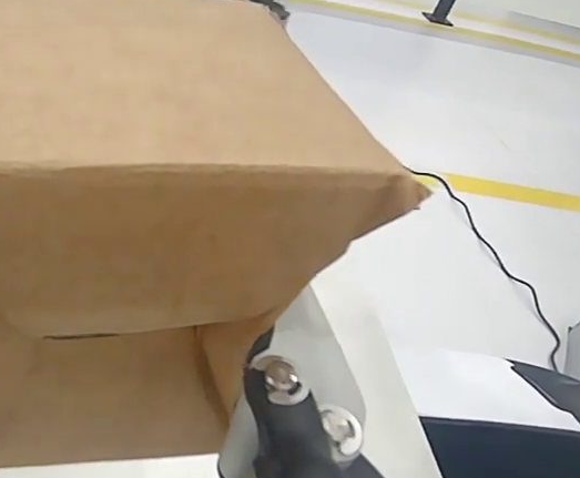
Tell me which of the spot at 521,232 and the spot at 568,365 is more distant from the lens. Answer: The spot at 521,232 is the more distant one.
What is the depth value of the spot at 415,34? In cm, please. Answer: Roughly 318 cm.
From the camera's viewpoint, is the spot at 482,0 closer in than the spot at 262,83? (Y/N) Answer: N
The spot at 463,200 is how far from the camera? In cm, please. Answer: Its depth is about 202 cm.
From the camera's point of view, is the spot at 135,314 more than 6 cm away? (Y/N) Answer: Y
